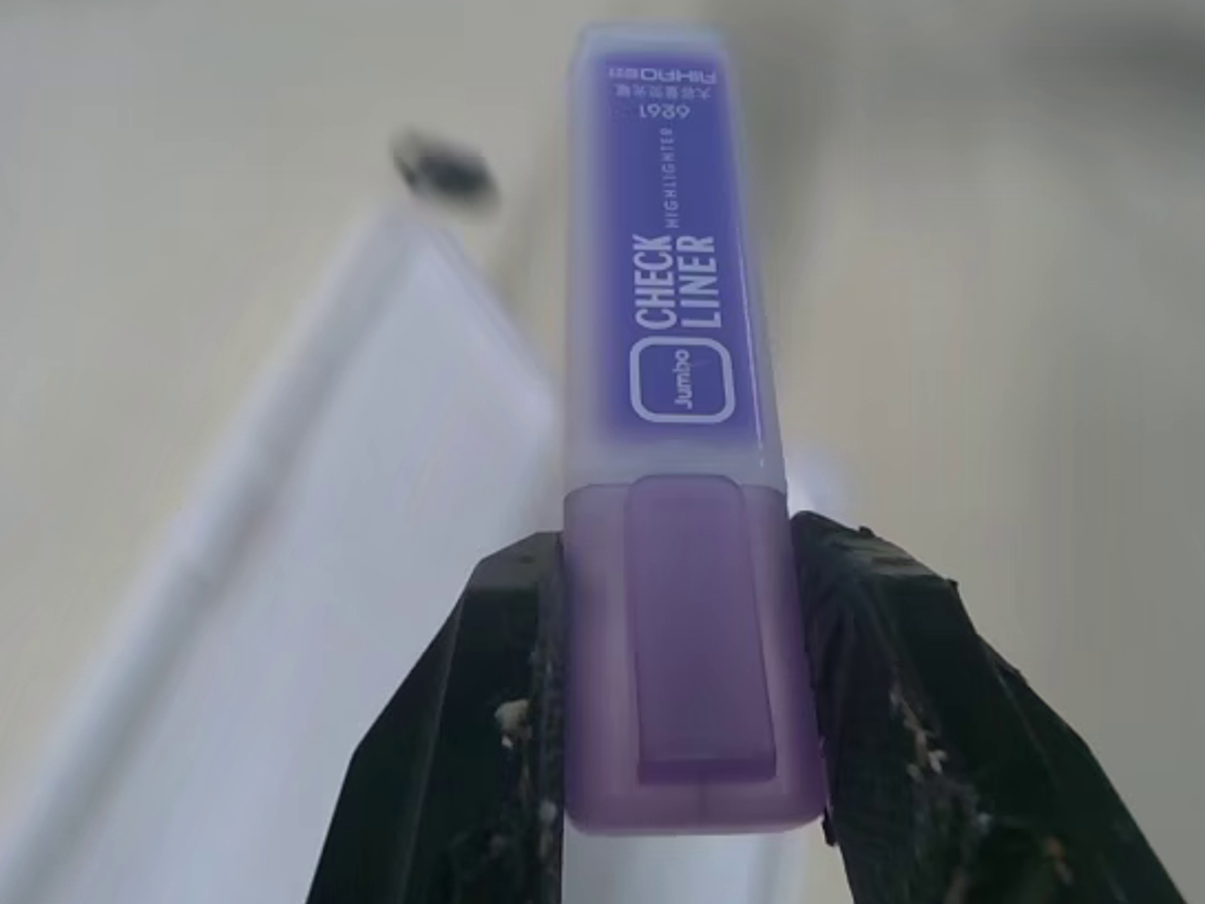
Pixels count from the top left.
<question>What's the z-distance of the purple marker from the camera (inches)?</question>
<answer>Roughly 3.5 inches.</answer>
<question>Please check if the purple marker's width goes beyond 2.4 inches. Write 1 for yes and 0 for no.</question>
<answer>0</answer>
